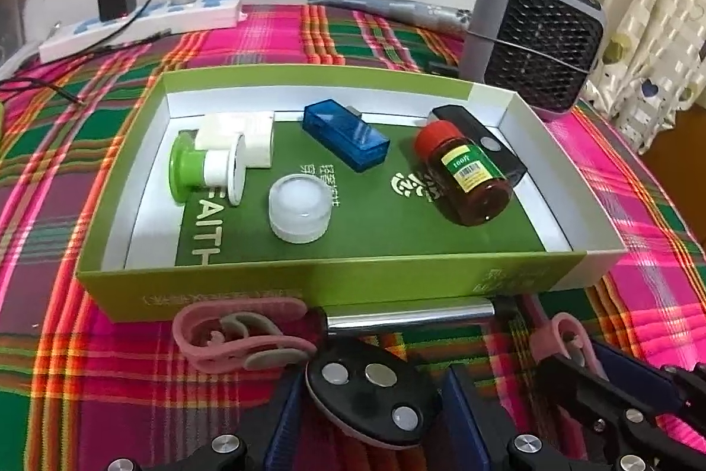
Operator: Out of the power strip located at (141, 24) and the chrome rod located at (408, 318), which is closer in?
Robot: the chrome rod
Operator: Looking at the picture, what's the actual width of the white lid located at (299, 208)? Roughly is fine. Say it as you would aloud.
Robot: three centimetres
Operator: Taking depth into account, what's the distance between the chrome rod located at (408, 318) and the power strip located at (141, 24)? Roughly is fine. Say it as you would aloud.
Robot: forty centimetres
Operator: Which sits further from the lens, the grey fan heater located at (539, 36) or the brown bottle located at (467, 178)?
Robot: the grey fan heater
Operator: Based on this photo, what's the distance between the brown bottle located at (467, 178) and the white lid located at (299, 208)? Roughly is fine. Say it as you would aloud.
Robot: eight centimetres
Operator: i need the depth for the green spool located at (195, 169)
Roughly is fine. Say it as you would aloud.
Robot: fourteen centimetres
